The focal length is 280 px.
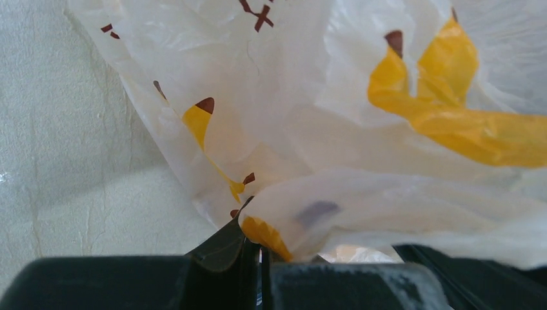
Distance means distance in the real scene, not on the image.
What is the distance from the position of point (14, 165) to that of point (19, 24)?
68mm

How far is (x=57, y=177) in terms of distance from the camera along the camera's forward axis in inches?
5.88

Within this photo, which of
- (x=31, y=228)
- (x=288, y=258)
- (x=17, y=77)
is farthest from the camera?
(x=31, y=228)

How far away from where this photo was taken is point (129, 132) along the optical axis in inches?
6.36

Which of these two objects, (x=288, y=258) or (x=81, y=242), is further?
(x=81, y=242)

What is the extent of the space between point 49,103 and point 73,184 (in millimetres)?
46

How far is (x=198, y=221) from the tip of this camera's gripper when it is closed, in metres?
0.08

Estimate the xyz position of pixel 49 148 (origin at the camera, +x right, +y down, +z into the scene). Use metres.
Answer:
(-0.119, -0.005, 0.143)

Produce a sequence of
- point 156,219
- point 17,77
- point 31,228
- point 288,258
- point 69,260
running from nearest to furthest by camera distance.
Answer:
1. point 69,260
2. point 288,258
3. point 17,77
4. point 31,228
5. point 156,219

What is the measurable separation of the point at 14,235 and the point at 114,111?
8.5 cm

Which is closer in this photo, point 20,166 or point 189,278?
point 189,278

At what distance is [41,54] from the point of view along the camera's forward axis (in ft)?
0.42

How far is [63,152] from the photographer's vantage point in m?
0.15

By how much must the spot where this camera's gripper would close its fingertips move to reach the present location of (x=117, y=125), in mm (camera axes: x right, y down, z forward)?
(-83, -42, 8)

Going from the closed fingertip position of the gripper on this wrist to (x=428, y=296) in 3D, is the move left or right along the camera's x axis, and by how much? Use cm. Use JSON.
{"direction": "right", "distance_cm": 2.5}

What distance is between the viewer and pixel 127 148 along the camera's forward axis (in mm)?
164

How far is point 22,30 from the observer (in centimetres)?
12.3

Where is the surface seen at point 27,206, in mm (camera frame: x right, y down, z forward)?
(-134, 26, 147)

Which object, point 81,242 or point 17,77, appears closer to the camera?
point 17,77

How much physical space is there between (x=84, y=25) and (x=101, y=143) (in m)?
0.06

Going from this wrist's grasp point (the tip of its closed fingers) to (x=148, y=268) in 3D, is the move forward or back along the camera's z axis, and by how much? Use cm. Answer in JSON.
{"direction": "back", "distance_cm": 11.5}

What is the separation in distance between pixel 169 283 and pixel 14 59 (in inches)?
6.05

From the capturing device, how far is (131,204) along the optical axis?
0.580 feet

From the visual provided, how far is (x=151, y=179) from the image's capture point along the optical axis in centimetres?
17.8

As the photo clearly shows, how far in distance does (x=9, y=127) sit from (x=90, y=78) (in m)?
0.04

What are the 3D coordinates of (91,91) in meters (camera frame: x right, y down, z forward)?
(-0.098, -0.035, 0.145)

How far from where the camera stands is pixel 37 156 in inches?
5.57
